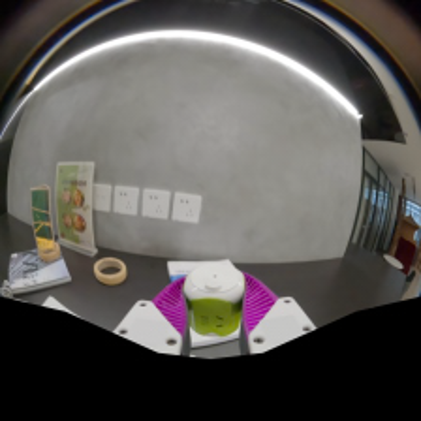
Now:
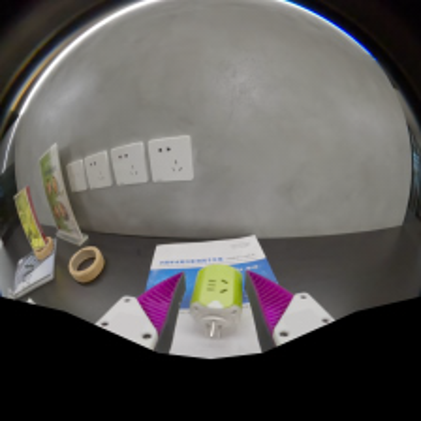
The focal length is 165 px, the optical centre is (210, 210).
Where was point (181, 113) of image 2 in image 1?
[199, 181]
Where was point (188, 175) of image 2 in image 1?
[195, 220]
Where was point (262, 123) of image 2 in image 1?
[242, 195]
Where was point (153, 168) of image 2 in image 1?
[173, 211]
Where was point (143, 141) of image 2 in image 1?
[171, 192]
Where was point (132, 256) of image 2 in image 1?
[148, 268]
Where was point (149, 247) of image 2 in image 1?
[158, 263]
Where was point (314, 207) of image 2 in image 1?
[265, 245]
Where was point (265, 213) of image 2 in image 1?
[236, 247]
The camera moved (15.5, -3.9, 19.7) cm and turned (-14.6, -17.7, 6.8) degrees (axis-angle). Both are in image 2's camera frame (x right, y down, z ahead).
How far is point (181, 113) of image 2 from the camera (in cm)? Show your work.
Match in image 1: (199, 181)
Lens distortion: too large to triangulate
Depth ≈ 26.8 cm
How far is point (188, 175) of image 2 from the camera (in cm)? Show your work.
Match in image 1: (195, 220)
Lens distortion: small
Corrected for the turn = (195, 220) rotated by (14.6, 17.7, -6.8) degrees = (246, 176)
Parallax in x = 246 - 188 = 58 px
Pixels from centre = 246 - 210 = 36 px
Depth = (focal length · move right - pixels from centre · move ahead) / parallax = (165 · 15.5 - 36 · 19.7) / 58 = (2557.5 - 709.2) / 58 = 1848.3 / 58 = 31.9 cm
